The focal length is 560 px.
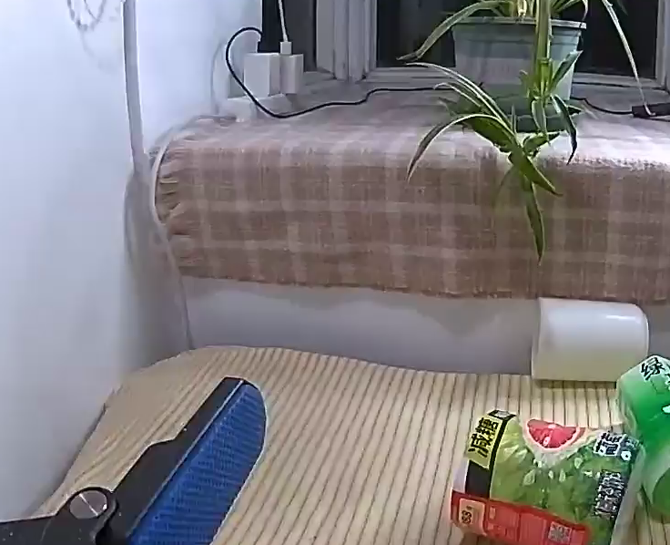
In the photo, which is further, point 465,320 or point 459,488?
point 465,320

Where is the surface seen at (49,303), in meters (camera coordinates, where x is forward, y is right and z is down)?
(0.455, -0.259, 0.031)

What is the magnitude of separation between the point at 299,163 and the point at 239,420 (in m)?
0.41

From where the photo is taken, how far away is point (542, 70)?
38.1cm

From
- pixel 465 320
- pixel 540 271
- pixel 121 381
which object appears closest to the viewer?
pixel 540 271

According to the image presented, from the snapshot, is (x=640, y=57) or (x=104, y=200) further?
(x=640, y=57)

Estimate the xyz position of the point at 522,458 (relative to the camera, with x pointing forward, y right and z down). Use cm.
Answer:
(28.0, 9.7, 10.3)

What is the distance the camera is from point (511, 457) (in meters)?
0.28

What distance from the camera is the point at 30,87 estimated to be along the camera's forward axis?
1.324ft

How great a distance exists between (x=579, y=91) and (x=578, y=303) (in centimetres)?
75.4

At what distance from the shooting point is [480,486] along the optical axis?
286 mm

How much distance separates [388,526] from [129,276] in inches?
14.60

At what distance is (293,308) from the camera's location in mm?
563

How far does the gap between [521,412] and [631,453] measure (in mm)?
173

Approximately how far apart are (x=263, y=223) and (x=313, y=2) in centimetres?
79.1

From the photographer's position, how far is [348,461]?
401 millimetres

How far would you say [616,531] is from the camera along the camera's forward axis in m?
0.24

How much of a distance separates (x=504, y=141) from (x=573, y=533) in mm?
276

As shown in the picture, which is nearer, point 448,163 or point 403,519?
point 403,519

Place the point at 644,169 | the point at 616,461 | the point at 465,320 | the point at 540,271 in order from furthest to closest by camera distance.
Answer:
the point at 465,320, the point at 540,271, the point at 644,169, the point at 616,461

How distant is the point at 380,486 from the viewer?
37.4cm

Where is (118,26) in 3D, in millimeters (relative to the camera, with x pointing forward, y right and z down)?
(494, -231, -231)

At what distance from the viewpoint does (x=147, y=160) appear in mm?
556
